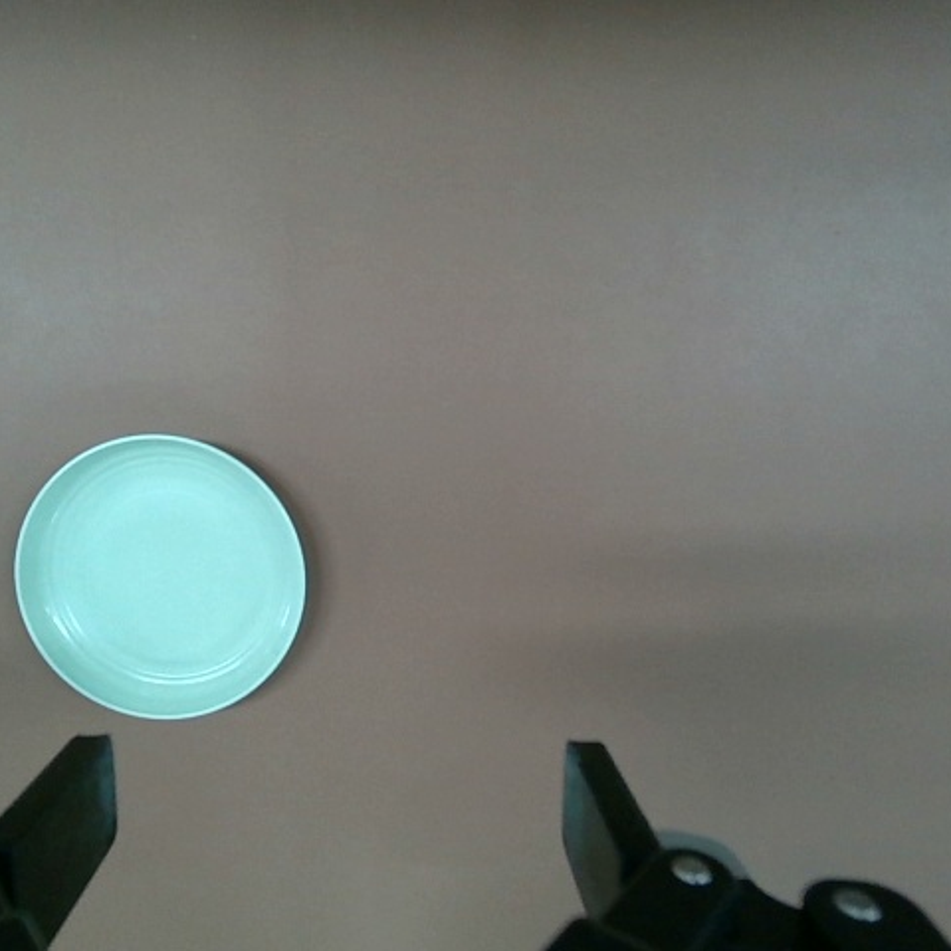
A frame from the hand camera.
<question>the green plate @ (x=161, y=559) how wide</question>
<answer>0.199 m</answer>
